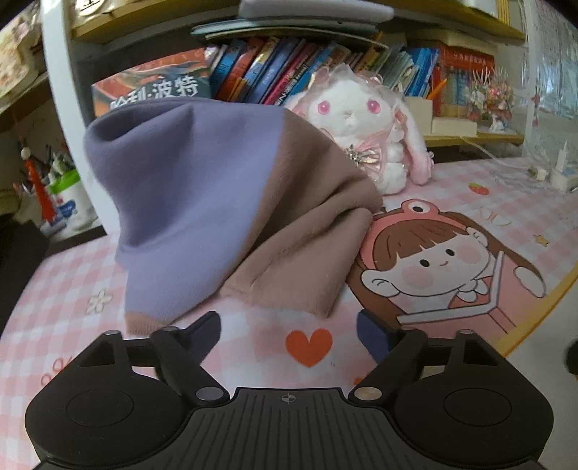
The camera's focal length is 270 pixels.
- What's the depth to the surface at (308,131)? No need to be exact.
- 9 inches.
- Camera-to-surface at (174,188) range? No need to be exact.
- 10 inches.
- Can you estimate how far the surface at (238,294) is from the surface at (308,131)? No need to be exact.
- 6 inches.
